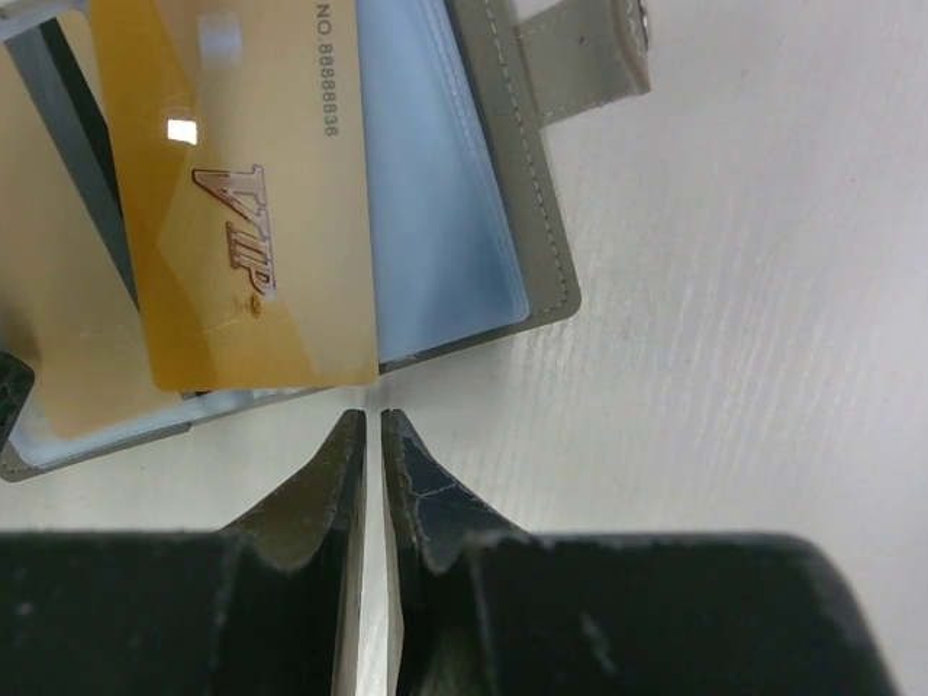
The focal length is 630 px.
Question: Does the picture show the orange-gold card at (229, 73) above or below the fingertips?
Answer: The orange-gold card at (229, 73) appears above the fingertips in the picture.

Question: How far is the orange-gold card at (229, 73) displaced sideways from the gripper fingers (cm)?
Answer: For the orange-gold card at (229, 73): 3 centimeters to the left.

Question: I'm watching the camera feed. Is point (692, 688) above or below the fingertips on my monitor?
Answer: Point (692, 688) appears below the fingertips in the picture.

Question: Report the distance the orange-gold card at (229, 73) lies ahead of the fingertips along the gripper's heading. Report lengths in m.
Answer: The orange-gold card at (229, 73) is 0.04 meters ahead.

